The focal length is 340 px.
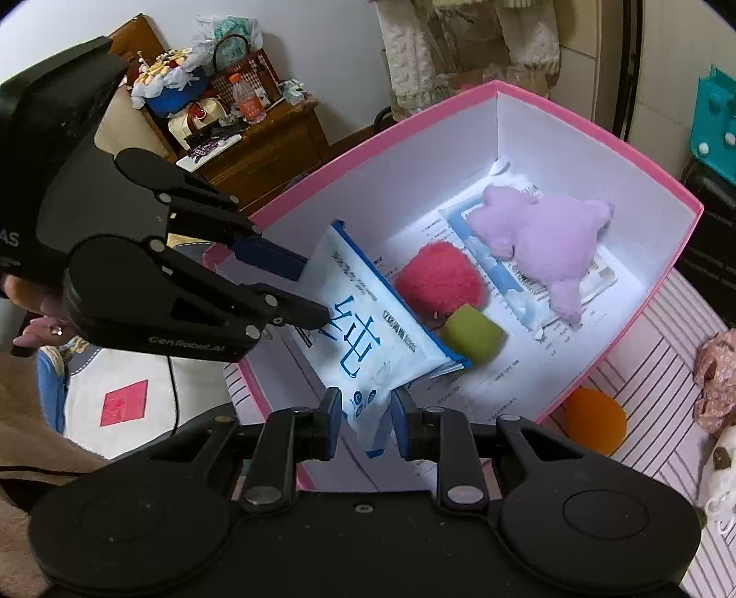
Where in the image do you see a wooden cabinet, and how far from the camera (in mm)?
(257, 143), 878 mm

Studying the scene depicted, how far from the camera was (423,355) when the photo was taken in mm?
157

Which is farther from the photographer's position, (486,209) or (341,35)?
(341,35)

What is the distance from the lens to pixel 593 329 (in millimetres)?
223

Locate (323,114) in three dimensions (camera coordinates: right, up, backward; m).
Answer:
(-0.167, 0.873, -1.257)

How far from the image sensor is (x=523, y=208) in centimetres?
23.0

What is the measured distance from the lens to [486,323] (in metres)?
0.222

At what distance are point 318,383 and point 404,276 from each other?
107 millimetres

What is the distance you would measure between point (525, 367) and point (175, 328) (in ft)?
0.733

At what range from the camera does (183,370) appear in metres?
0.614

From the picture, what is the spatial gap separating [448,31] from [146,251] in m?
1.443

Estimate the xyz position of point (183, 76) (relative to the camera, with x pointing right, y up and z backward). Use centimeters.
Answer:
(-52.5, 71.7, -71.1)

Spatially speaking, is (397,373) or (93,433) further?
(93,433)

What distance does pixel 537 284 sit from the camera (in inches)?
9.18

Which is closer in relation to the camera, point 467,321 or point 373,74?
point 467,321

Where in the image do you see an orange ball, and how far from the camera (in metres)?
(593,421), 0.174 metres

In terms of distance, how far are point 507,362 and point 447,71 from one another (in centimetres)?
135.8

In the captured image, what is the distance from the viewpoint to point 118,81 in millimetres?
100

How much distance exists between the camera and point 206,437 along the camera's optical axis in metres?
0.083
